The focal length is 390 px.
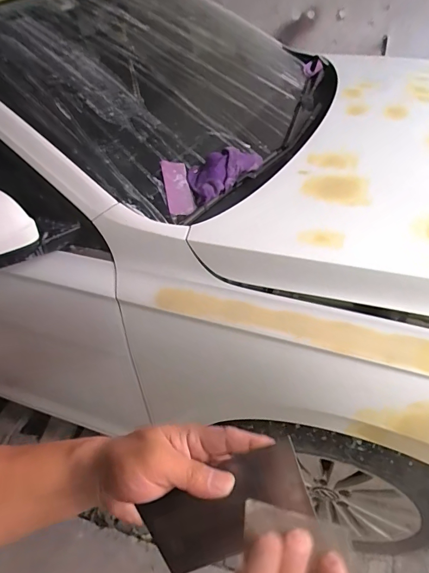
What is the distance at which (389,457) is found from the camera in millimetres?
810

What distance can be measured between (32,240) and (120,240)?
168 mm

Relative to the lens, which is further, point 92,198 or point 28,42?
point 28,42

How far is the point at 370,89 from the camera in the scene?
4.273ft

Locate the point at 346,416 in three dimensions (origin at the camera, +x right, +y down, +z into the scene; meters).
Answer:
(0.242, 0.237, 0.722)

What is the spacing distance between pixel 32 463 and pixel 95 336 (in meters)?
0.541

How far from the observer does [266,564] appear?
0.248 meters

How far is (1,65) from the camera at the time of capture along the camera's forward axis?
0.888 m

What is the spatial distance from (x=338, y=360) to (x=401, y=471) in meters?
0.319

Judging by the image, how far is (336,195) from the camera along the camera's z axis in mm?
825

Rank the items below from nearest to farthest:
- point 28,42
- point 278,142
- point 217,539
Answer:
point 217,539
point 28,42
point 278,142

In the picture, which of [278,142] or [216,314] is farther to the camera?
[278,142]

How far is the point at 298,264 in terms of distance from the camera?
719 mm

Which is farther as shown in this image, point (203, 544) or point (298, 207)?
point (298, 207)

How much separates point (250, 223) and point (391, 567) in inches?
43.57

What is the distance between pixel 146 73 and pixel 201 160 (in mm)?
347

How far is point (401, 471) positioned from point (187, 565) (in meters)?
0.667

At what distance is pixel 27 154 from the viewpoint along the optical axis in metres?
0.797

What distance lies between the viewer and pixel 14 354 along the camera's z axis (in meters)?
1.095

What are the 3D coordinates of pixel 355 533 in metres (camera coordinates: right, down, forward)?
(0.387, 0.676, 1.084)

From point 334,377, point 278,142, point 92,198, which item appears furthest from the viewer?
point 278,142

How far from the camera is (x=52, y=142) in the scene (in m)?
0.809

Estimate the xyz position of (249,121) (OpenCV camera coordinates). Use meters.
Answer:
(0.101, -0.477, 1.142)
